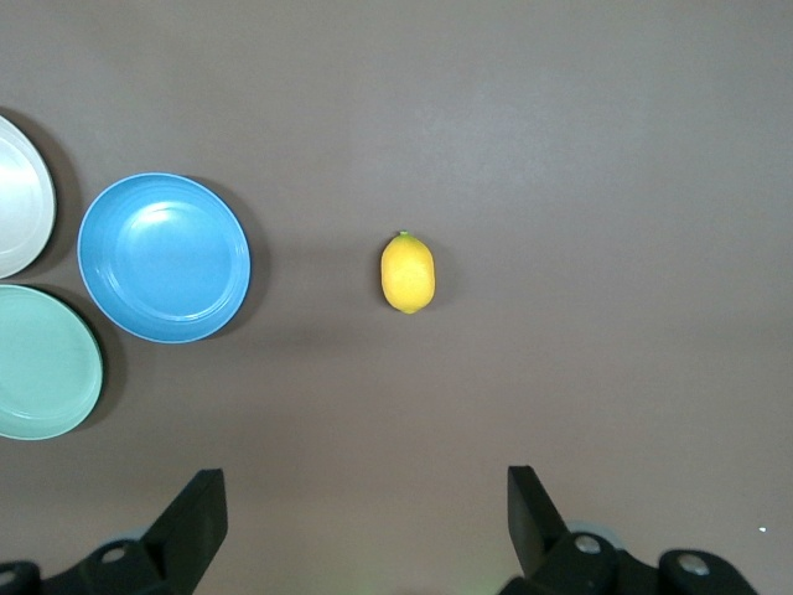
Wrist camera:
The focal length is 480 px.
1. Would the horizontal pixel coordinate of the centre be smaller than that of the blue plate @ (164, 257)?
No
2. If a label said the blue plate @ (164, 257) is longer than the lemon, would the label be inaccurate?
No
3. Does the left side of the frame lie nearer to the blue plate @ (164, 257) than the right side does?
Yes
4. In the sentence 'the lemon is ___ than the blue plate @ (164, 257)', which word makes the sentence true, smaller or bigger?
Smaller
